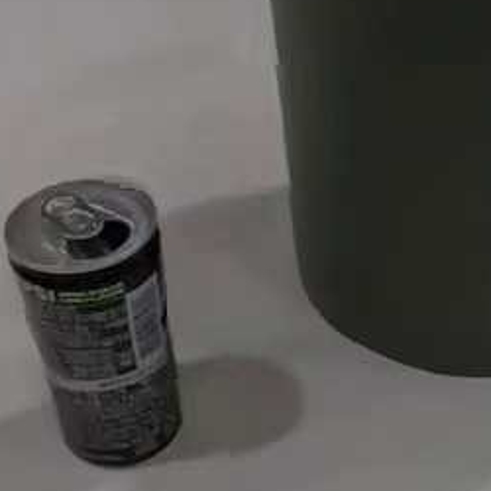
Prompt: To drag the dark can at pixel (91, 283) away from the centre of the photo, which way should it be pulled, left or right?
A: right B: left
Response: B

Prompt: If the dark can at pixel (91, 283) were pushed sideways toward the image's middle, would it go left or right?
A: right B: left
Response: A

